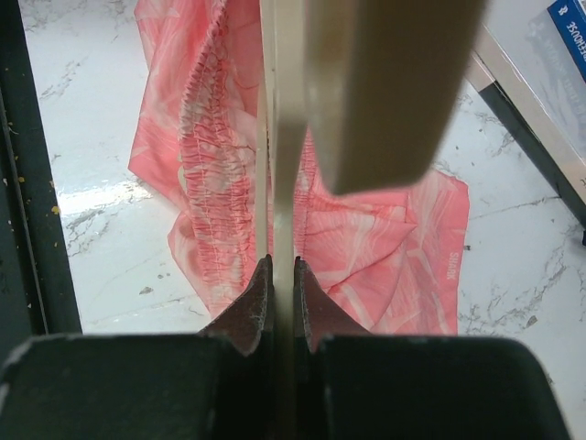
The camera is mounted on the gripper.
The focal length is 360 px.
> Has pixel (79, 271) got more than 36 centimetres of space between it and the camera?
No
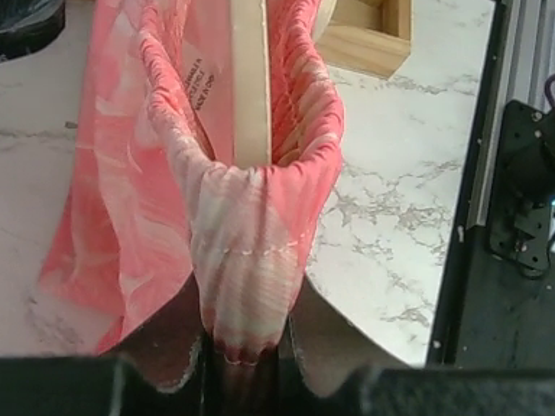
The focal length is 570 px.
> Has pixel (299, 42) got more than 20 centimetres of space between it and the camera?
No
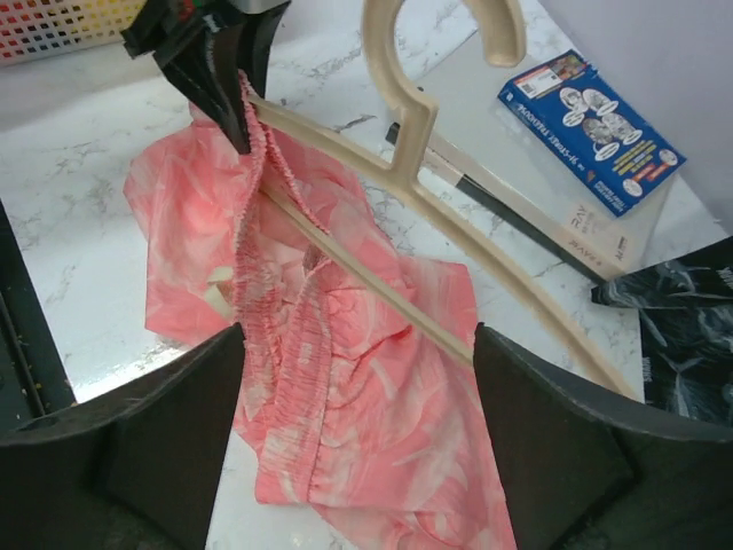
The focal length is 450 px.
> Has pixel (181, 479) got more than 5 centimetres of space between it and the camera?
Yes
